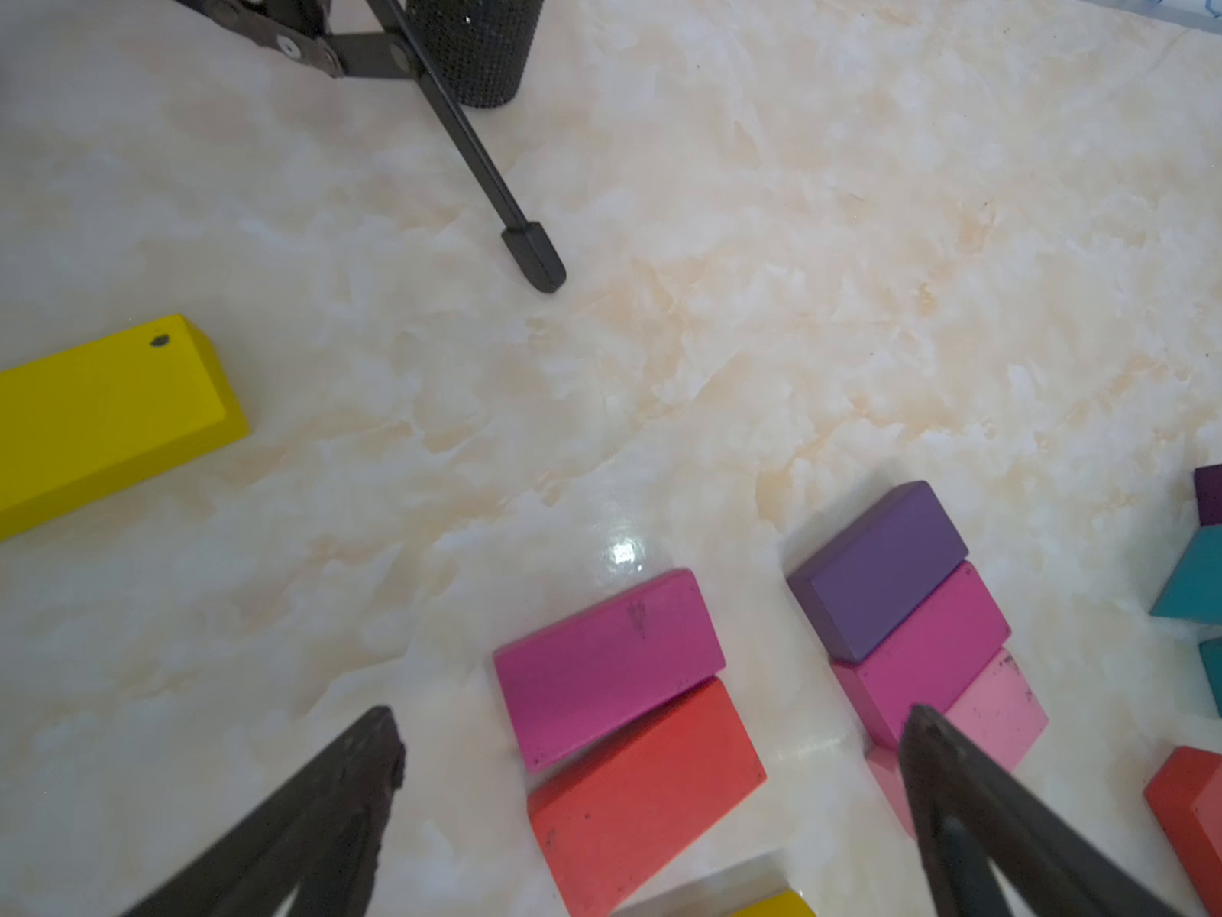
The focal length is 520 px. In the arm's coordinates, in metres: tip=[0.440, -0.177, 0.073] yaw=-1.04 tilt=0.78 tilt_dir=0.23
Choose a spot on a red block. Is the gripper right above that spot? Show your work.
Red block: pixel (1197, 797)
Where the gripper would land: (605, 693)
Offset right in the image ≈ 0.217 m
Offset up in the image ≈ -0.043 m
Image right, in the arm's axes = (cos(yaw), sin(yaw)) = (cos(-1.04), sin(-1.04)) = (0.506, -0.862)
Image up, in the arm's axes = (-sin(yaw), cos(yaw)) = (0.862, 0.506)
Move = offset right × image right + offset up × image up = 0.217 × (0.506, -0.862) + (-0.043) × (0.862, 0.506) = (0.073, -0.209) m
Target = tip + move = (0.440, -0.177) + (0.073, -0.209) = (0.513, -0.386) m
Length of the move = √(0.073² + (-0.209)²) = 0.221 m
Lined up (within 0.02 m)? 0.221 ≥ 0.02, so no
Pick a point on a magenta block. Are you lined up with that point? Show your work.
Magenta block: pixel (607, 663)
Where the gripper would land: (605, 693)
Offset right in the image ≈ 0.001 m
Offset up in the image ≈ 0.008 m
Image right, in the arm's axes = (cos(yaw), sin(yaw)) = (cos(-1.04), sin(-1.04)) = (0.506, -0.862)
Image up, in the arm's axes = (-sin(yaw), cos(yaw)) = (0.862, 0.506)
Move = offset right × image right + offset up × image up = 0.001 × (0.506, -0.862) + 0.008 × (0.862, 0.506) = (0.007, 0.003) m
Target = tip + move = (0.440, -0.177) + (0.007, 0.003) = (0.447, -0.174) m
Length of the move = √(0.007² + 0.003²) = 0.008 m
Lined up (within 0.02 m)? 0.008 < 0.02, so yes
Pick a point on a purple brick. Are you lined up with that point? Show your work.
Purple brick: pixel (871, 575)
Where the gripper would land: (605, 693)
Offset right in the image ≈ 0.087 m
Offset up in the image ≈ 0.030 m
Image right, in the arm's axes = (cos(yaw), sin(yaw)) = (cos(-1.04), sin(-1.04)) = (0.506, -0.862)
Image up, in the arm's axes = (-sin(yaw), cos(yaw)) = (0.862, 0.506)
Move = offset right × image right + offset up × image up = 0.087 × (0.506, -0.862) + 0.030 × (0.862, 0.506) = (0.070, -0.060) m
Target = tip + move = (0.440, -0.177) + (0.070, -0.060) = (0.510, -0.237) m
Length of the move = √(0.070² + (-0.060)²) = 0.092 m
Lined up (within 0.02 m)? 0.092 ≥ 0.02, so no
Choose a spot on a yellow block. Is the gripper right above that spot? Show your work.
Yellow block: pixel (67, 428)
Where the gripper would land: (605, 693)
Offset right in the image ≈ -0.127 m
Offset up in the image ≈ 0.060 m
Image right, in the arm's axes = (cos(yaw), sin(yaw)) = (cos(-1.04), sin(-1.04)) = (0.506, -0.862)
Image up, in the arm's axes = (-sin(yaw), cos(yaw)) = (0.862, 0.506)
Move = offset right × image right + offset up × image up = -0.127 × (0.506, -0.862) + 0.060 × (0.862, 0.506) = (-0.013, 0.140) m
Target = tip + move = (0.440, -0.177) + (-0.013, 0.140) = (0.427, -0.037) m
Length of the move = √((-0.013)² + 0.140²) = 0.141 m
Lined up (within 0.02 m)? 0.141 ≥ 0.02, so no
